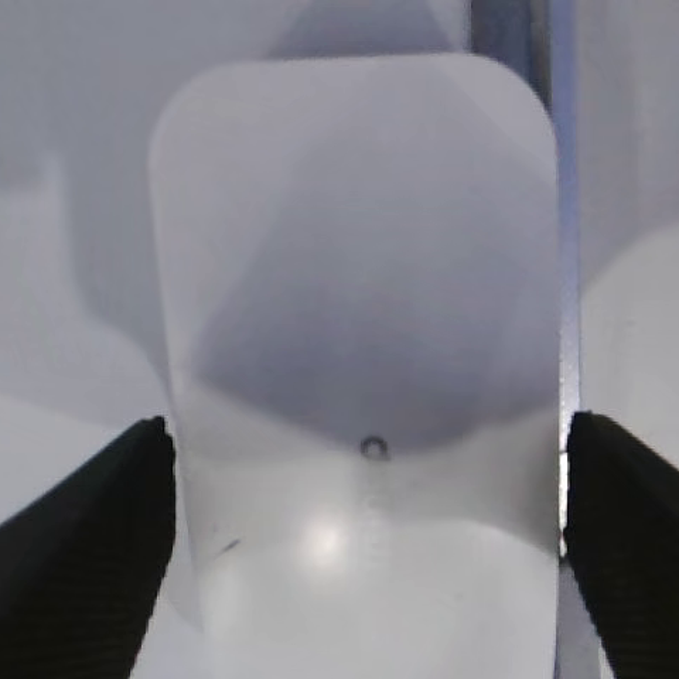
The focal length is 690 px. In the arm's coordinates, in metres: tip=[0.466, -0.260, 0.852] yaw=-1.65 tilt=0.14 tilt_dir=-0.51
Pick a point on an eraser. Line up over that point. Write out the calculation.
Eraser: at (360, 283)
Spot straight below the gripper: (368, 459)
Gap right in the image: about -0.002 m
Gap up in the image: about 0.032 m
Image right, in the arm's axes = (cos(yaw), sin(yaw)) = (cos(-1.65), sin(-1.65)) = (-0.079, -0.997)
Image up, in the arm's axes = (-sin(yaw), cos(yaw)) = (0.997, -0.079)
Move = gap right * image right + gap up * image up = -0.002 * (-0.079, -0.997) + 0.032 * (0.997, -0.079) = (0.032, -0.001) m
New position = tip + move = (0.466, -0.260) + (0.032, -0.001) = (0.498, -0.261) m
Length of the move = sqrt(0.032^2 + (-0.001)^2) = 0.032 m
Already lined up (within 0.02 m)? 0.032 >= 0.02, so no
